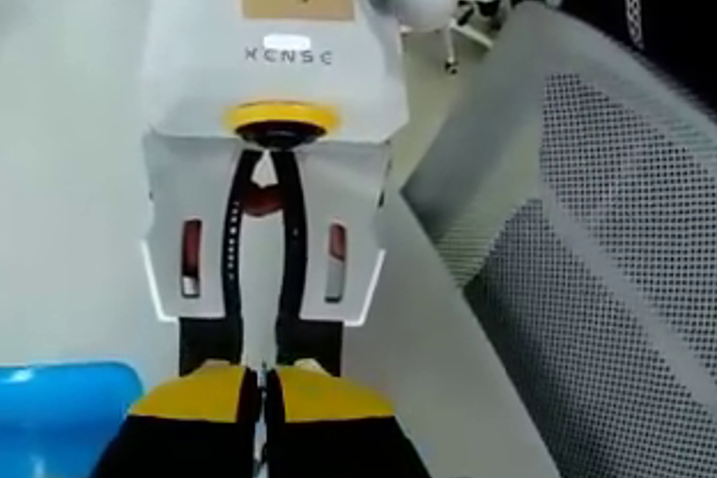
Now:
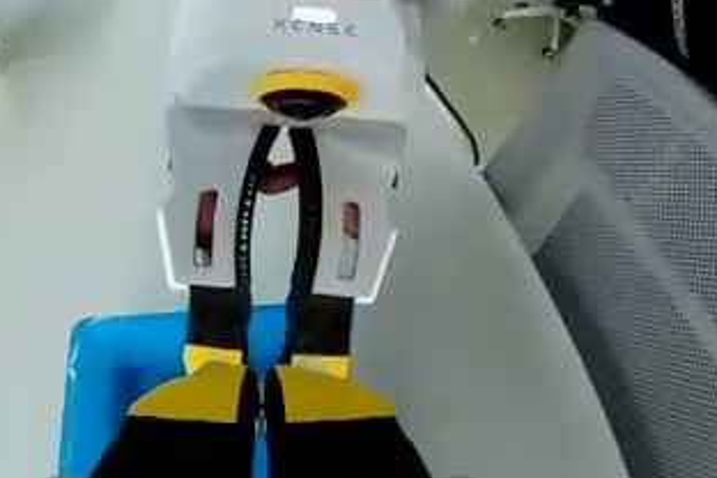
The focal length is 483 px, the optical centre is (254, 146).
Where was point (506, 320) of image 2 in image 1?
[431, 370]
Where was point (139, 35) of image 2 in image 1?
[33, 48]
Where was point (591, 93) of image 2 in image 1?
[531, 87]
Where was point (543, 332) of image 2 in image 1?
[479, 382]
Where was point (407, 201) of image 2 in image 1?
hidden
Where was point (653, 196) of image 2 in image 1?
[614, 208]
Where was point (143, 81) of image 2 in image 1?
[28, 96]
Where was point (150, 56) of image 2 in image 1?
[40, 70]
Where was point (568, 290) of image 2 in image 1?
[512, 325]
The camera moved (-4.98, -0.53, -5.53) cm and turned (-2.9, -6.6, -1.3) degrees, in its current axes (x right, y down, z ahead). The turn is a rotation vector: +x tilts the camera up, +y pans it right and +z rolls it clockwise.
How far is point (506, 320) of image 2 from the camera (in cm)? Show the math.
Same point in image 1: (431, 370)
Lens distortion: too large to triangulate
Depth by eye ~ 27.2 cm
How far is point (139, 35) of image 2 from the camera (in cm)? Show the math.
Same point in image 1: (33, 48)
Lens distortion: too large to triangulate
Depth by eye ~ 60.6 cm
